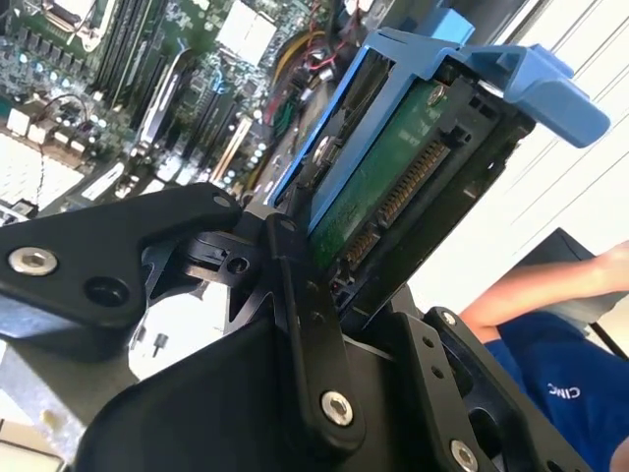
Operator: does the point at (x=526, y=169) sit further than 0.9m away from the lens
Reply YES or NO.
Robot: NO
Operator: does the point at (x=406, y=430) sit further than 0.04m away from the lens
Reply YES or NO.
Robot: YES
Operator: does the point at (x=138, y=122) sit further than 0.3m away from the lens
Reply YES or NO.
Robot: YES
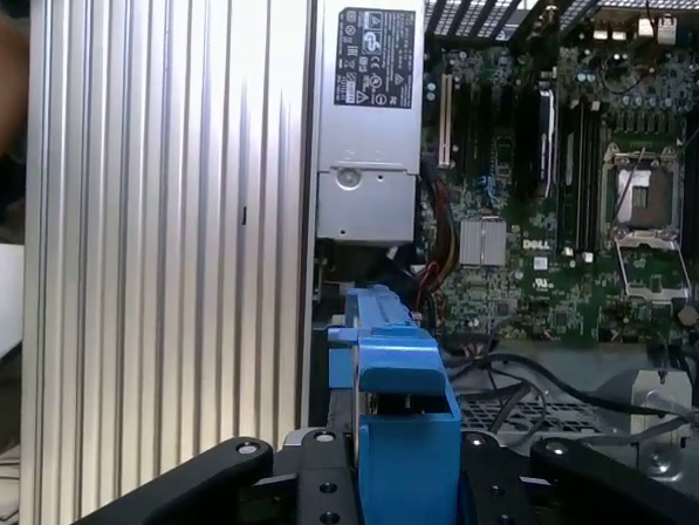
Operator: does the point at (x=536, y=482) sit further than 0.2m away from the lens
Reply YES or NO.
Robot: NO
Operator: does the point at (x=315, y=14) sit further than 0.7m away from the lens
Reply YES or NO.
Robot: NO
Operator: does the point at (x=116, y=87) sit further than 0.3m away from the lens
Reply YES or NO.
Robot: YES
